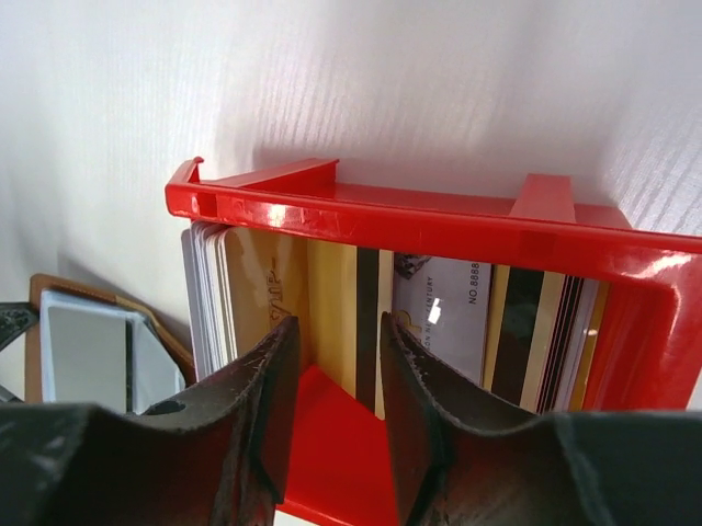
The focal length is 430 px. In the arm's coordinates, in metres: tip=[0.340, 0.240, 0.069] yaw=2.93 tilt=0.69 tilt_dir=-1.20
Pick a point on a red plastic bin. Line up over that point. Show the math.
Red plastic bin: at (439, 225)
Where the gripper would land: (371, 296)
Gap right in the picture ≈ 0.037 m
Gap up in the picture ≈ 0.045 m
Picture right, in the arm's axes = (cos(yaw), sin(yaw)) = (cos(2.93), sin(2.93)) = (-0.978, 0.210)
Picture up, in the arm's axes = (-sin(yaw), cos(yaw)) = (-0.210, -0.978)
Move = gap right × picture right + gap up × picture up = 0.037 × (-0.978, 0.210) + 0.045 × (-0.210, -0.978) = (-0.046, -0.036) m
Goal = tip + move = (0.340, 0.240) + (-0.046, -0.036) = (0.294, 0.204) m
Length of the move = √((-0.046)² + (-0.036)²) = 0.058 m
Lined up to begin with (within 0.02 m)? 0.058 ≥ 0.02, so no
